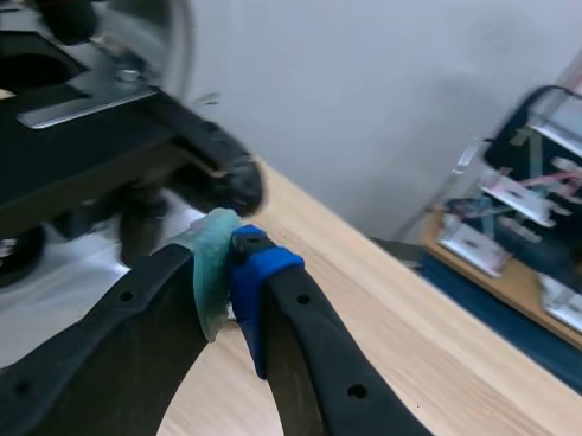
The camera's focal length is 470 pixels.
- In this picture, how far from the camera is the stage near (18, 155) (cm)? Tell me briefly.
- 17.2 cm from the camera.
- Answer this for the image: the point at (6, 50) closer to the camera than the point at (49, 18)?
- No.
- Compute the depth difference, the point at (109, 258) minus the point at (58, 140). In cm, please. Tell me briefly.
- It's 11.9 cm farther away.
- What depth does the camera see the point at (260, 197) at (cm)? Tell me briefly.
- Estimated at 30.5 cm.
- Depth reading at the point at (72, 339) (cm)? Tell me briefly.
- The point at (72, 339) sits about 7.4 cm away.
